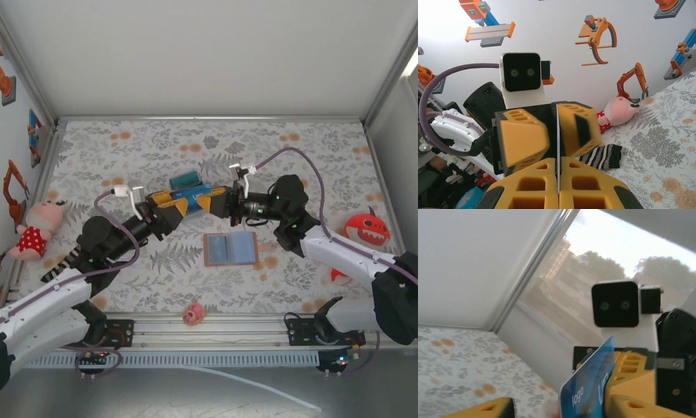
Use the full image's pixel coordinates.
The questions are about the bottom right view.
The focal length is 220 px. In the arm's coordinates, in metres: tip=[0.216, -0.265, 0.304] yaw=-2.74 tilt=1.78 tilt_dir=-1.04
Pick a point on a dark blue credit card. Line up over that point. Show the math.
Dark blue credit card: pixel (585, 405)
Where the gripper would land: (561, 406)
Gap right in the picture: about 0.010 m
Gap up in the picture: about 0.003 m
Picture right, in the arm's axes = (cos(yaw), sin(yaw)) = (cos(-2.74), sin(-2.74)) = (-0.920, -0.391)
Picture up, in the arm's axes = (-sin(yaw), cos(yaw)) = (0.391, -0.920)
Move = gap right * picture right + gap up * picture up = 0.010 * (-0.920, -0.391) + 0.003 * (0.391, -0.920) = (-0.008, -0.007) m
New position = tip + move = (0.216, -0.265) + (-0.008, -0.007) = (0.208, -0.272) m
Distance to move = sqrt((-0.008)^2 + (-0.007)^2) = 0.011 m
Already lined up (within 0.02 m)? 0.011 < 0.02, so yes
